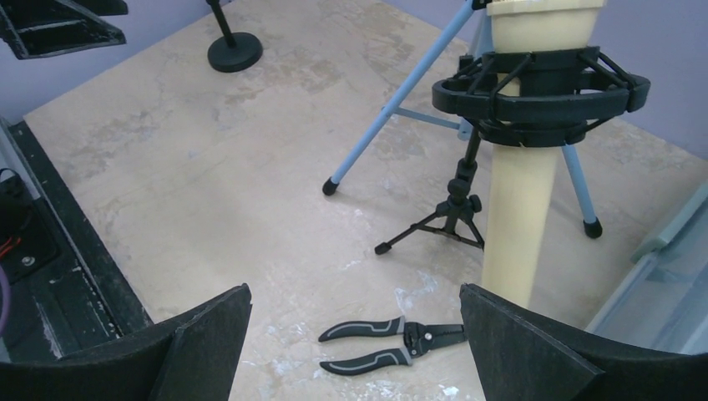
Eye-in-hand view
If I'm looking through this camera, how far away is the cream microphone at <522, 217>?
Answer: 20.1 cm.
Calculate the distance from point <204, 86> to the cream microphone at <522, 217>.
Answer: 66.5 cm.
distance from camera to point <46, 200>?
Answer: 57.5 cm.
